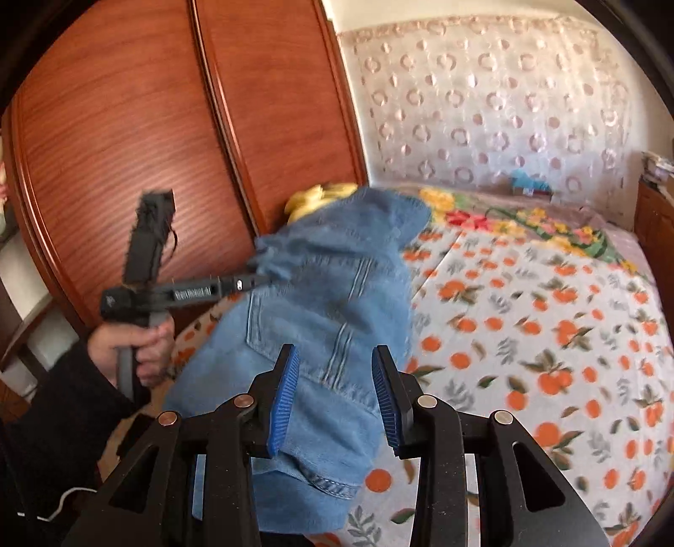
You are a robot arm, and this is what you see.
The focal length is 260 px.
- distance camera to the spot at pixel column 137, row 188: 0.585 m.
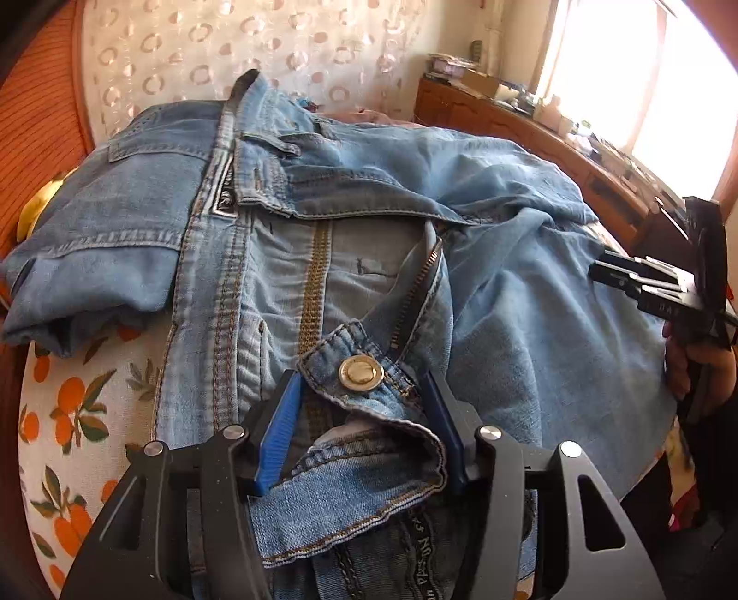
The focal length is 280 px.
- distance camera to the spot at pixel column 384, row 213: 0.184 m.
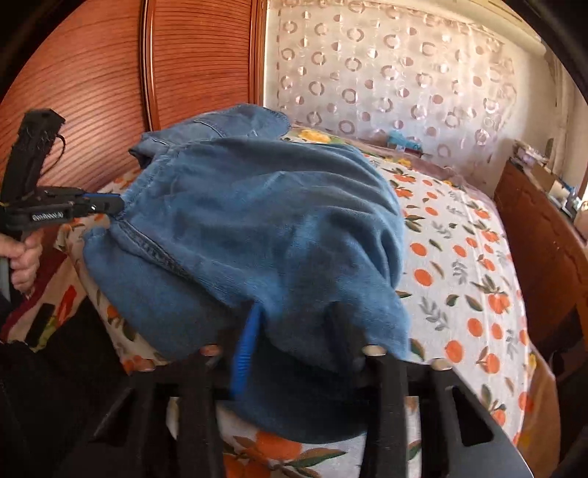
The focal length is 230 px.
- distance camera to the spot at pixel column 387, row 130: 1.832 m.
